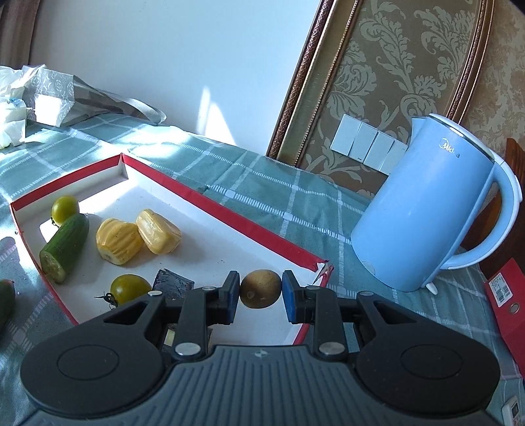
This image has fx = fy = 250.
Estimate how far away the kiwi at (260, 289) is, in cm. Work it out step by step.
Real size ≈ 2.1 cm
Endpoints: (260, 269), (260, 308)
Apparent size = 308 - 269 = 39 px
Depth = focal length * real size / apparent size = 250 * 2.1 / 39 = 13.5 cm
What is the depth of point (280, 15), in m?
0.436
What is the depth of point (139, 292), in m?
0.165
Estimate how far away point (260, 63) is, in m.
0.522
